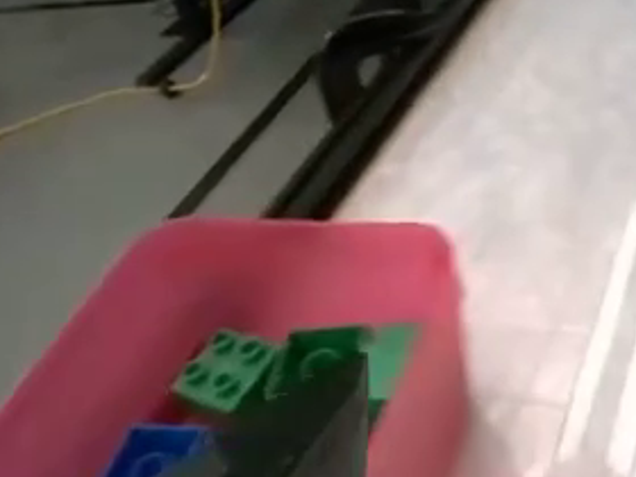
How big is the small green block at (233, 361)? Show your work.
Real span ~ 3.0 cm
Edge pixels: (205, 405), (250, 337)
Apparent span = sqrt((250 - 205)**2 + (405 - 337)**2) = 82 px
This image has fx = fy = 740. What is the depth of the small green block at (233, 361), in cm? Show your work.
Distance = focal length * real span / apparent span = 740 * 3.0 / 82 = 27.1 cm
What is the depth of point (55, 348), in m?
0.238
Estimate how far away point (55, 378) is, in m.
0.238
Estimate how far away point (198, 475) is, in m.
0.069
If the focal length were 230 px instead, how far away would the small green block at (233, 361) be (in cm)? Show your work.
Distance = focal length * real span / apparent span = 230 * 3.0 / 82 = 8.4 cm
